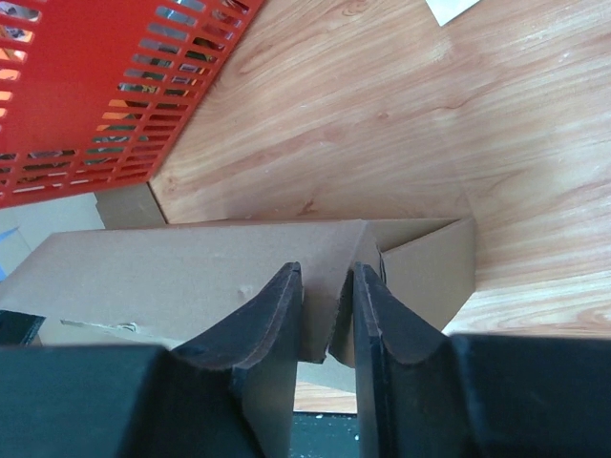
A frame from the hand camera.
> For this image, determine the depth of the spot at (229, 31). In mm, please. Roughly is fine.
387
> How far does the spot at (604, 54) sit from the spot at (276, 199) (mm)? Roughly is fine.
288
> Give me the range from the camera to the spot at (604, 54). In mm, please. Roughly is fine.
255
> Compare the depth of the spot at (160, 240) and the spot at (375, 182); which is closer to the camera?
spot at (160, 240)
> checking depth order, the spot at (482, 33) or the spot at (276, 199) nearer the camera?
spot at (482, 33)
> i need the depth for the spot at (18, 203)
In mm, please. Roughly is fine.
390
